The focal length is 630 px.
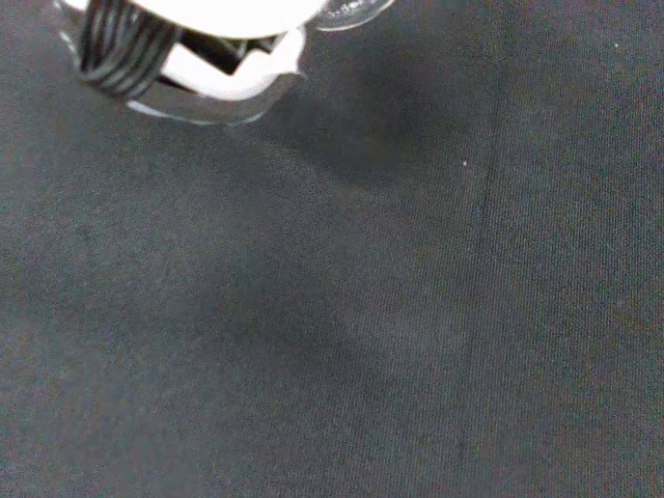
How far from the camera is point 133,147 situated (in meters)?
0.158

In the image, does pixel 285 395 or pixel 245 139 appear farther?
pixel 245 139

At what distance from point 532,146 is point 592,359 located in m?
0.057

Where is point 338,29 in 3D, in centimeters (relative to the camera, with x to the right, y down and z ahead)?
(0.1, -6.1, 17.6)

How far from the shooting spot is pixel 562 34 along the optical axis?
182 millimetres

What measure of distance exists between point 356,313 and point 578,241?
0.197 feet

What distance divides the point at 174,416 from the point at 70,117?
7.9cm

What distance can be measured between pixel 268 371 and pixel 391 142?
6.7 cm

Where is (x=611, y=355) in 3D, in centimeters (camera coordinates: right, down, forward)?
(6.5, 2.5, 15.1)

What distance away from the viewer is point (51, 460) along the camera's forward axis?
0.132 meters

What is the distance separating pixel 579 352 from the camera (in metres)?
0.151

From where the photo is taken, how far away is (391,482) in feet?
0.450

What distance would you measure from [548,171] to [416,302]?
52 millimetres

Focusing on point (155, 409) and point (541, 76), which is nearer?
point (155, 409)

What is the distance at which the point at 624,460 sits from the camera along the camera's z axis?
0.470ft

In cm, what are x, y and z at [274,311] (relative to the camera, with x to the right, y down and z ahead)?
(-1.4, 1.4, 14.7)

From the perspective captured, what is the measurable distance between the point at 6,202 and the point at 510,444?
129 millimetres

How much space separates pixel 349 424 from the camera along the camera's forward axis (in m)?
0.140

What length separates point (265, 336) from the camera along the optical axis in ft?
0.477

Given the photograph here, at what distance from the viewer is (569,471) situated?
0.141 metres

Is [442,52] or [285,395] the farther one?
[442,52]
